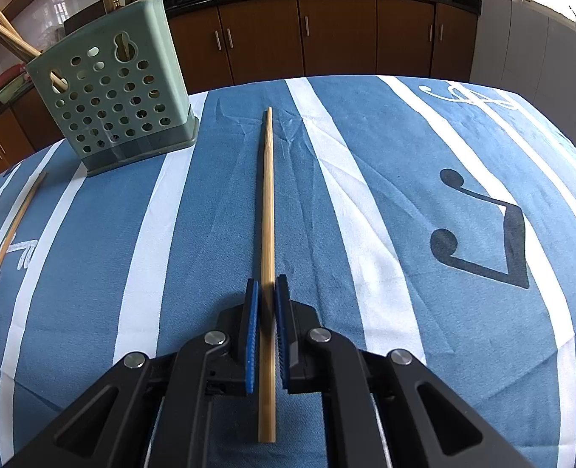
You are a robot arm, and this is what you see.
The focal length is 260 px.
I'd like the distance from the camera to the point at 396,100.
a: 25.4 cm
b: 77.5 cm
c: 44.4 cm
a
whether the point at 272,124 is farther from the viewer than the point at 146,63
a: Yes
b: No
a
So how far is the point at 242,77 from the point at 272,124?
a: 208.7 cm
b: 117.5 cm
b
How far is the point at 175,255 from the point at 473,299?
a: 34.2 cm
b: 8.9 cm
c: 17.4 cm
c
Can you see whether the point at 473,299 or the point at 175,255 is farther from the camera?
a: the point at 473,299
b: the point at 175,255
b
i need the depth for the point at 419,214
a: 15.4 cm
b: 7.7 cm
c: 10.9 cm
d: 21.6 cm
a
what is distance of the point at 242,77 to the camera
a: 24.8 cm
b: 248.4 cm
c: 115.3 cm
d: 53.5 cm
c
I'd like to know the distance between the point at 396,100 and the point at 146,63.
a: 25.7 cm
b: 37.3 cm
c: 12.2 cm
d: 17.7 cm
a
